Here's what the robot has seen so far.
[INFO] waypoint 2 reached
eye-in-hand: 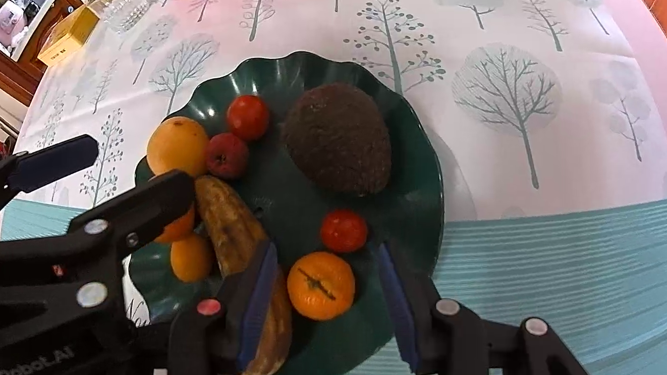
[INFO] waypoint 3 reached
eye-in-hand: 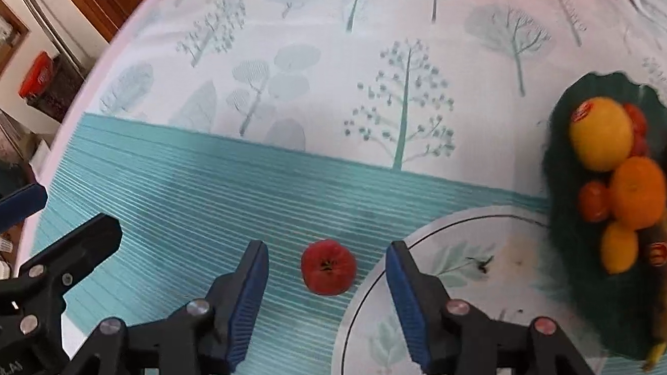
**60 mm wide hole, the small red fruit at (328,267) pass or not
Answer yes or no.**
yes

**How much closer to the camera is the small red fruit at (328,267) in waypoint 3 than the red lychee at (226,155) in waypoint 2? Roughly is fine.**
39 mm

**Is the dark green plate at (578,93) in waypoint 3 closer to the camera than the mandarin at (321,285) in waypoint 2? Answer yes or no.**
no

